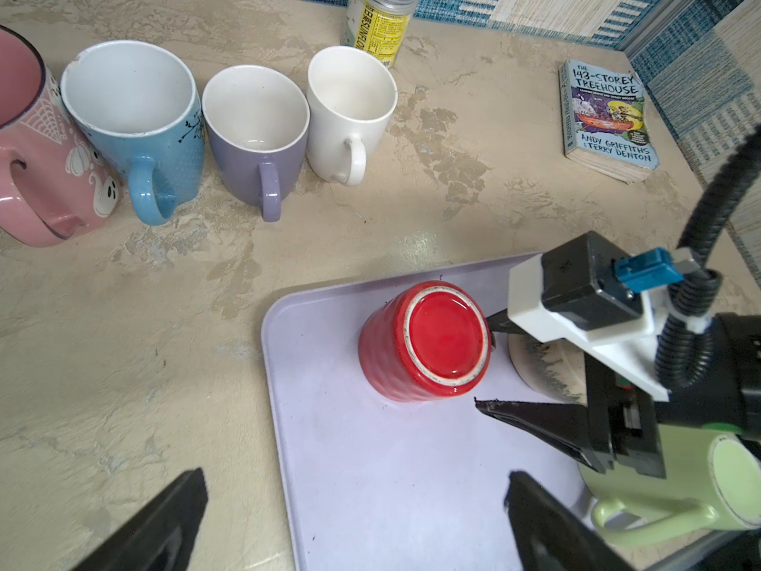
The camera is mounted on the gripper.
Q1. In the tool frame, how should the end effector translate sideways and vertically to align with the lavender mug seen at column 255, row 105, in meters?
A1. 0.093 meters to the left, then 0.086 meters up.

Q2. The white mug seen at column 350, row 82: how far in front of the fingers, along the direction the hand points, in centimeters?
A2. 30.5 centimeters.

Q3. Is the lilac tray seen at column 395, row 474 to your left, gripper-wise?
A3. No.

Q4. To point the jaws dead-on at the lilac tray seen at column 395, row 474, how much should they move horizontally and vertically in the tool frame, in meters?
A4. 0.036 meters to the right, then 0.180 meters down.

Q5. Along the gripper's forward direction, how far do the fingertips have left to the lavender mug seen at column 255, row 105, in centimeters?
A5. 28.5 centimeters.

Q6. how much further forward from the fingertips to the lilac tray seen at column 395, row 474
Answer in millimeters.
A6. 113 millimeters.

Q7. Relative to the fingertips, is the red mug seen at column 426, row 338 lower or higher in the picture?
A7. Higher.

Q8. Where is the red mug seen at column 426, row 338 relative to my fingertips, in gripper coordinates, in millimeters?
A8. 52 millimeters to the right, then 50 millimeters down, then 121 millimeters forward.

